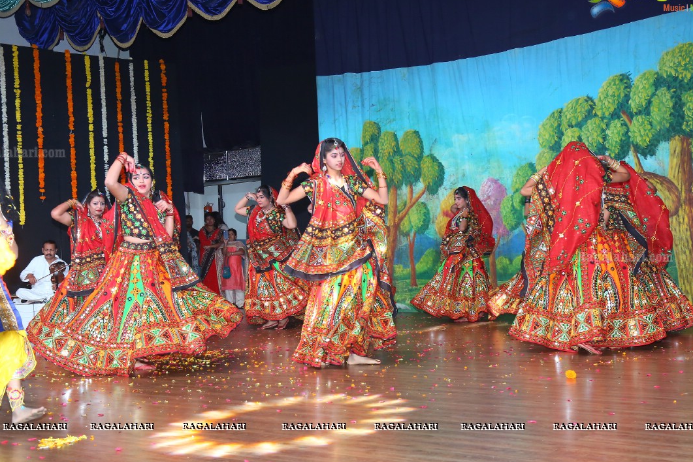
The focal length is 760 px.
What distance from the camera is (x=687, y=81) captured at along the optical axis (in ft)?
22.7

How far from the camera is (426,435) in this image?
3049mm

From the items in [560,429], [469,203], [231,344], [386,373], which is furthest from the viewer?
[469,203]

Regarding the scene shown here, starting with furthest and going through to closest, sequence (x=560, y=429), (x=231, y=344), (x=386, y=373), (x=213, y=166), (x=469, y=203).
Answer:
(x=213, y=166) → (x=469, y=203) → (x=231, y=344) → (x=386, y=373) → (x=560, y=429)

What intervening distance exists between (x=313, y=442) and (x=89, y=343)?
2.27m

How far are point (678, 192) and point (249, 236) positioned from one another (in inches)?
158

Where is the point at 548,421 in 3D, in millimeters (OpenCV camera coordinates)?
(838, 793, 3157)

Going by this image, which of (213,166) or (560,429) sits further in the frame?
(213,166)

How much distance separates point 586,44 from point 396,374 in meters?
4.53

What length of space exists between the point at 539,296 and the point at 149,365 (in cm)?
263

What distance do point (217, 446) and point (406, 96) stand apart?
6.24 meters

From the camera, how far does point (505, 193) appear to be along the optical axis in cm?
804

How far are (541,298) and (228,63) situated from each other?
226 inches

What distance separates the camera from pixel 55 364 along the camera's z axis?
5110 millimetres

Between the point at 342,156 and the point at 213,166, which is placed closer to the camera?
the point at 342,156

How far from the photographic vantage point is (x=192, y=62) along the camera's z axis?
9718 mm

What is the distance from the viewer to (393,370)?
4.57 metres

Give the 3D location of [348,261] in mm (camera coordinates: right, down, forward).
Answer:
(12, 184, 4624)

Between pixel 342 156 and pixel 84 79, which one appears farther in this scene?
pixel 84 79

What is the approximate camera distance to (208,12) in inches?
300

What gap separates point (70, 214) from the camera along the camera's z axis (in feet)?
19.9

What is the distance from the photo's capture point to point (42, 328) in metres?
5.68

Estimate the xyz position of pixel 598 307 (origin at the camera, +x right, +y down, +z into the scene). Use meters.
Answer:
(1.61, 0.49, 4.86)
